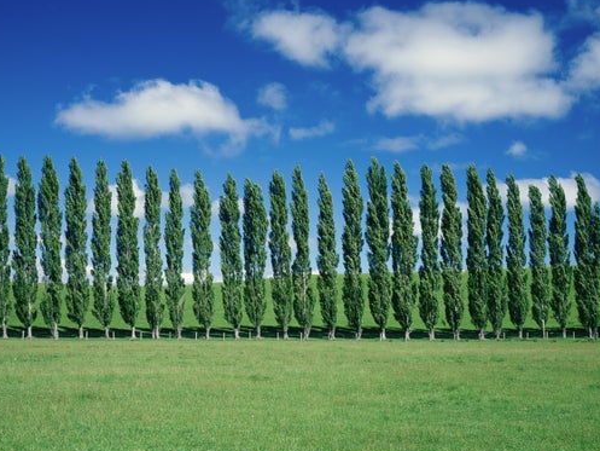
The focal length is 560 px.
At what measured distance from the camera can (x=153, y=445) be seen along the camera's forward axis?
1304cm

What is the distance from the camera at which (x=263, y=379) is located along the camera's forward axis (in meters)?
24.3

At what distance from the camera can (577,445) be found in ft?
41.9

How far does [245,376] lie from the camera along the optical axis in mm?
24951

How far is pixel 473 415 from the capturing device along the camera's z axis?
16531mm

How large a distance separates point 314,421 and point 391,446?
11.0 ft

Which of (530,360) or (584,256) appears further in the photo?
(584,256)

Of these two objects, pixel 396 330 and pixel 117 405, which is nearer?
pixel 117 405

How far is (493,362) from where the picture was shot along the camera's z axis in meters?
31.3

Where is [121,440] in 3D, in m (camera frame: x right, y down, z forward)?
(-4.29, 5.17, 13.47)

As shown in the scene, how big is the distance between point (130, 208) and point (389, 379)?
1861 inches

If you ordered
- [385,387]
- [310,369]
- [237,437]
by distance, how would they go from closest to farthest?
1. [237,437]
2. [385,387]
3. [310,369]

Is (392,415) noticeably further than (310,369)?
No

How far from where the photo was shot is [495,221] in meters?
62.5

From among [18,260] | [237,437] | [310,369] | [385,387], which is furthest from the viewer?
[18,260]

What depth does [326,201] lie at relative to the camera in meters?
65.1

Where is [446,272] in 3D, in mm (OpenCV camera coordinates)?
(16235, 5234, 61738)

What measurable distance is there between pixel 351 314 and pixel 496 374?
119 feet

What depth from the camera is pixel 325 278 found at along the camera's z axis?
206ft

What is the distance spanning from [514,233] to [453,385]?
144 ft

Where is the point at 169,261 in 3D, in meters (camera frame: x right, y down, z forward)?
(-14.95, 4.16, 64.21)

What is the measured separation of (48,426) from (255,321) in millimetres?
48394

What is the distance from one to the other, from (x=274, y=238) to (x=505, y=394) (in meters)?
47.0
